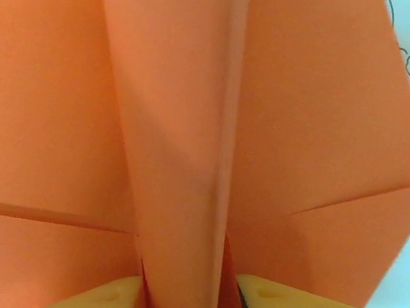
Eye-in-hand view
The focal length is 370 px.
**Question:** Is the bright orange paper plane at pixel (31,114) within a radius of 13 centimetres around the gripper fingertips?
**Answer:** yes

